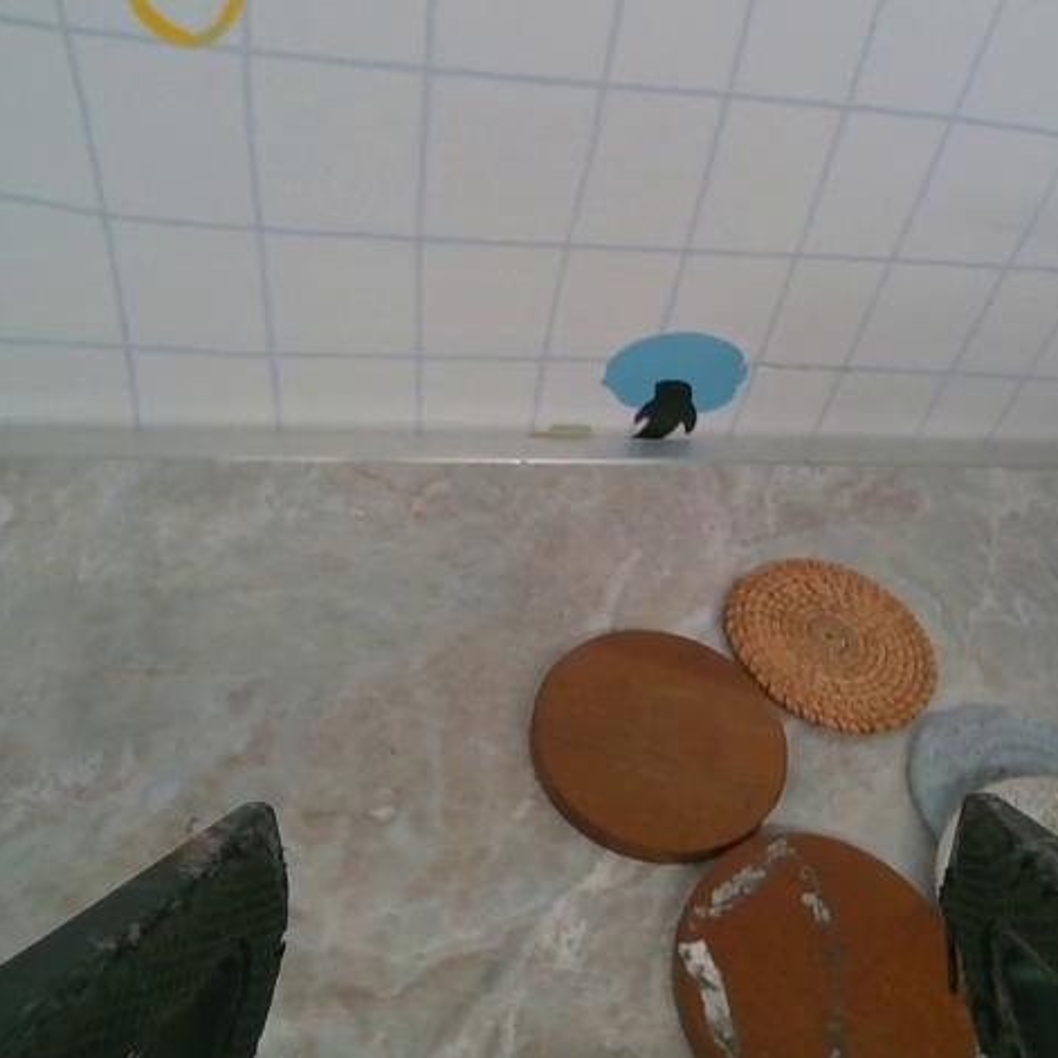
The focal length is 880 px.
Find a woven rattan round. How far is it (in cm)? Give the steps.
Position in the image: (832, 645)
Edges: (731, 588), (928, 701)
Size in pixels = √((928 - 731)² + (701 - 588)²) = 227 px
Physical size ≈ 10.9 cm
Distance = focal length · physical size / size in pixels = 880 · 10.9 / 227 = 42.3 cm
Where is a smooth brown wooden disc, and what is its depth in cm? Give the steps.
Position in the image: (657, 742)
Edges: (539, 688), (774, 805)
Size in pixels = √((774 - 539)² + (805 - 688)²) = 263 px
Physical size ≈ 10.9 cm
Distance = focal length · physical size / size in pixels = 880 · 10.9 / 263 = 36.5 cm
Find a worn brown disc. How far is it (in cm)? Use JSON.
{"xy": [821, 955], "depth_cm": 31.7}
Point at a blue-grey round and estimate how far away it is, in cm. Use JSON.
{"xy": [1000, 746], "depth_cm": 40.7}
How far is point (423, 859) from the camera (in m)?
0.33
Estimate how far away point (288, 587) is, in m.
0.41
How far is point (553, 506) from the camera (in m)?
0.48
